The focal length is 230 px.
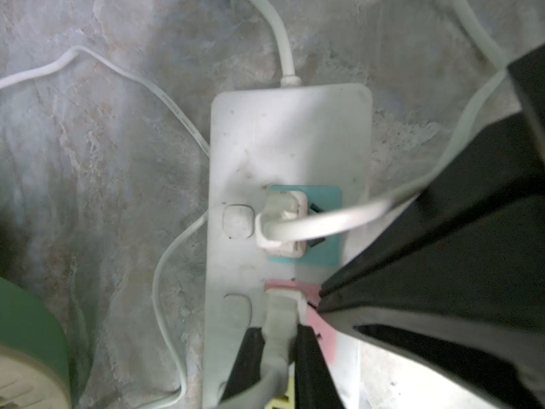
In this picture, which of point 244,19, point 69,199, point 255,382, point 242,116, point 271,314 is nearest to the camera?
point 255,382

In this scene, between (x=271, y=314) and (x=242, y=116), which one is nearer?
(x=271, y=314)

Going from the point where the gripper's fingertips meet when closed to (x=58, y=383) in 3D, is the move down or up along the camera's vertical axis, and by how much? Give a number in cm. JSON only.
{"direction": "down", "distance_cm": 4.9}

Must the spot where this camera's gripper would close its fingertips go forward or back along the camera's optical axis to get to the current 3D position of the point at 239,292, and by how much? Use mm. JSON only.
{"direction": "forward", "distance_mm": 19}

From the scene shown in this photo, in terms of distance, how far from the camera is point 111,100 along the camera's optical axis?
0.556 feet

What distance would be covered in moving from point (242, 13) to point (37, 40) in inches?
6.81

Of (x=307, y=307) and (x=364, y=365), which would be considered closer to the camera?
(x=307, y=307)

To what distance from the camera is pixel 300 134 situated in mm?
108

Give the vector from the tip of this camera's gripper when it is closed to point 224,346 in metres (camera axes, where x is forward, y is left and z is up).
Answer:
(0.022, 0.027, -0.016)

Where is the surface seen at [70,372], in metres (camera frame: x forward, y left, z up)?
(0.179, 0.155, -0.121)

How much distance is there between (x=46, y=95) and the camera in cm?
18.5

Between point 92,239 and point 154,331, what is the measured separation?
0.259 ft

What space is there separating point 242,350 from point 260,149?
0.080m

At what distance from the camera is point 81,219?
17.6 cm

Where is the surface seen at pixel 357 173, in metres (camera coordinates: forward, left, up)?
(0.101, -0.038, 0.013)

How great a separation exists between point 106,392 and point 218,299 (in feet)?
0.449

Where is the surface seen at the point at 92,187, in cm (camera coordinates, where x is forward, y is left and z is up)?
(17.3, 13.3, 1.2)

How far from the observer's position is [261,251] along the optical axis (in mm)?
109

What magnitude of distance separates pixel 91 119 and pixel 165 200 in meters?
0.084

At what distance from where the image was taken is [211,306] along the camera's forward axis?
118 mm

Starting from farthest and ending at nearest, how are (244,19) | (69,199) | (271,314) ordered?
(69,199), (244,19), (271,314)

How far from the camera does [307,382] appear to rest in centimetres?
6.2

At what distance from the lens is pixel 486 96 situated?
11.3 cm

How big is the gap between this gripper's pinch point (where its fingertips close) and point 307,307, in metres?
0.017

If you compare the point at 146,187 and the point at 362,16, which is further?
the point at 146,187

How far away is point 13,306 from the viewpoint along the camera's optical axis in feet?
0.415

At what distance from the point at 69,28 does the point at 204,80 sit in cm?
12.3
